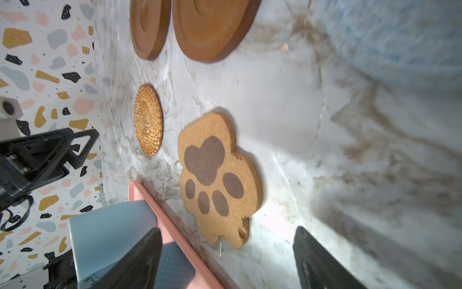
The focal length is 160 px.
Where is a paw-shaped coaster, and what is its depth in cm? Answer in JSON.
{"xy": [220, 185], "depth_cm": 15.2}
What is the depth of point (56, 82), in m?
0.514
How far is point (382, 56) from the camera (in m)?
0.072
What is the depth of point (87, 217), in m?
0.225
